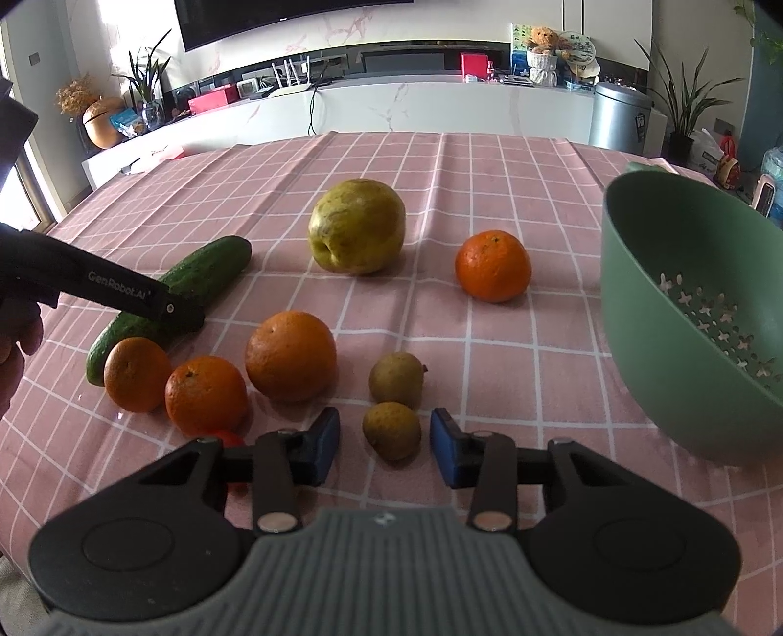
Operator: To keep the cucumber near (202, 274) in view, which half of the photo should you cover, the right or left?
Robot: right
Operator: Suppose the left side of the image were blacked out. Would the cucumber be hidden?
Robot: yes
